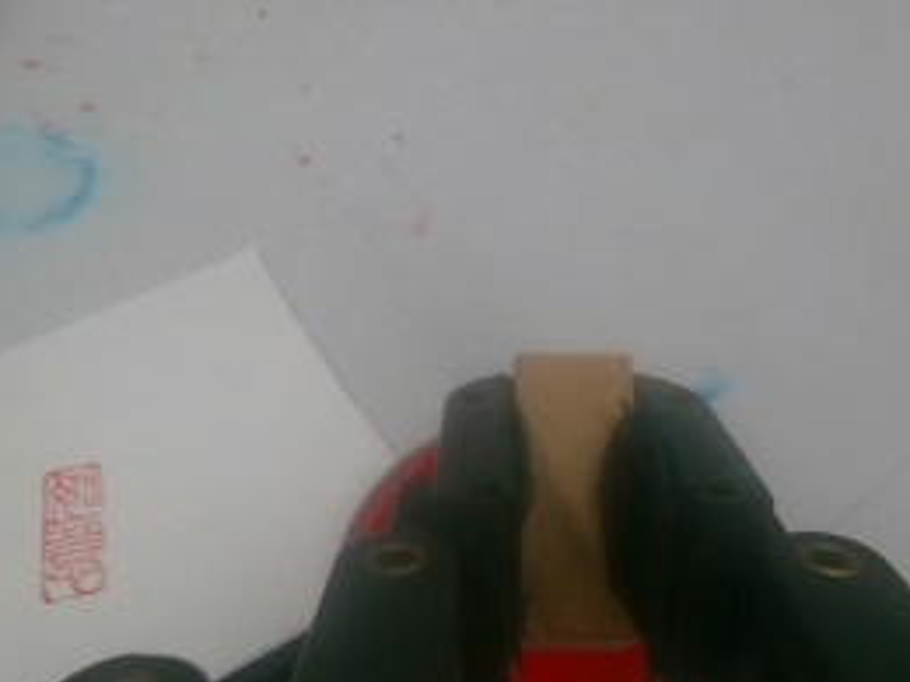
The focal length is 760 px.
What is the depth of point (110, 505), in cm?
17.3
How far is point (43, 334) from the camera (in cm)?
19.5
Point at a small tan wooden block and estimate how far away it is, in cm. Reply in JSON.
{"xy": [572, 386], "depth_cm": 10.3}
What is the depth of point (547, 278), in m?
0.216
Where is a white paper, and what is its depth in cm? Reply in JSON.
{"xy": [180, 393], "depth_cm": 18.9}
